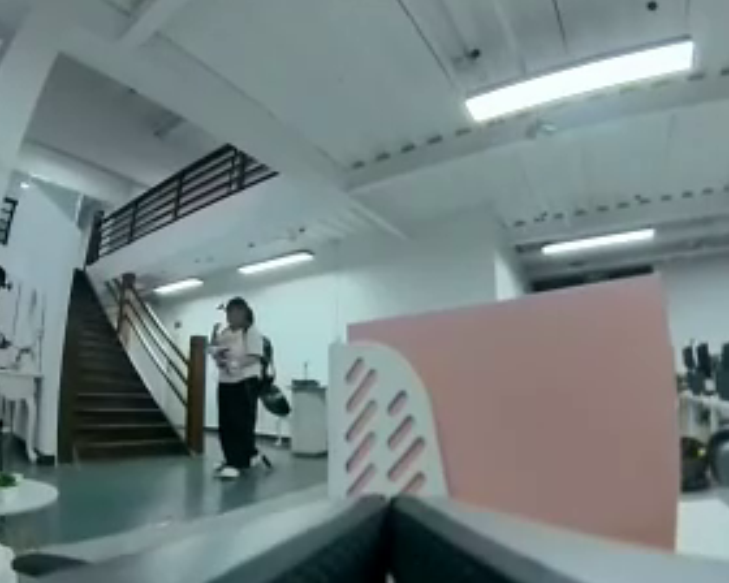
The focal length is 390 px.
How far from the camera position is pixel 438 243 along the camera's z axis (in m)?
3.932

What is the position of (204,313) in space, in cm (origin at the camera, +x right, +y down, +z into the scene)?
(-224.3, 30.3, 530.3)

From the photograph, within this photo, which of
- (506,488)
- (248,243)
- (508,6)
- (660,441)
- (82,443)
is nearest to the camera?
(660,441)

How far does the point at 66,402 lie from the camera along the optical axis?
2.920 meters

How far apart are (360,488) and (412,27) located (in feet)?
7.290

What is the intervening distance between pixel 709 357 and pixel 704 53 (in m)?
2.666

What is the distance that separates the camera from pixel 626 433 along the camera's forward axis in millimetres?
177

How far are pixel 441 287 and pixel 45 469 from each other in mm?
3825

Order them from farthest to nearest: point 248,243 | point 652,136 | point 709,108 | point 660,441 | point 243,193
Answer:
point 248,243, point 243,193, point 652,136, point 709,108, point 660,441

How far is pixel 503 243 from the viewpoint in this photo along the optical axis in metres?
3.980

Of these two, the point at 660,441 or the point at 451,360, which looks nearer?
the point at 660,441

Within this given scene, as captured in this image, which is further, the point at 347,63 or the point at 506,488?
the point at 347,63

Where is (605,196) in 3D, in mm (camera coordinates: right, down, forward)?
(2404, -970, 3514)

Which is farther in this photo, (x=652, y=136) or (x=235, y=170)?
(x=235, y=170)

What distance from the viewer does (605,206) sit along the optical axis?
12.185ft

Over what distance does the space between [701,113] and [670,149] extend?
49.5 cm

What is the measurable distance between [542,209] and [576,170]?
77.2cm

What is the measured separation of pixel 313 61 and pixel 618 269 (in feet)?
13.719

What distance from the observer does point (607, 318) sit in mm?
197

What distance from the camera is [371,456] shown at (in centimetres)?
28.2

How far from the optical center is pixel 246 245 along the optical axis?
4.641 m

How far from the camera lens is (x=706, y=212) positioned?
3.222 metres

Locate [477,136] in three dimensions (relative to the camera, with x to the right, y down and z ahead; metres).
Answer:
(0.804, -1.116, 2.654)
